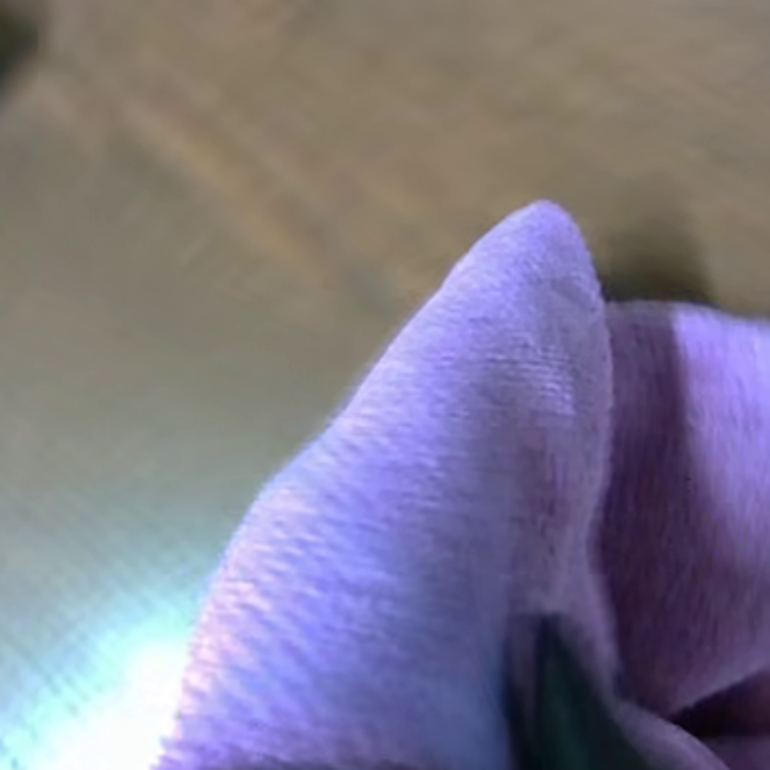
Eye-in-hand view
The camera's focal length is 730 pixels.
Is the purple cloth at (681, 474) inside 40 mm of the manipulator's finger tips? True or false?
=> False.
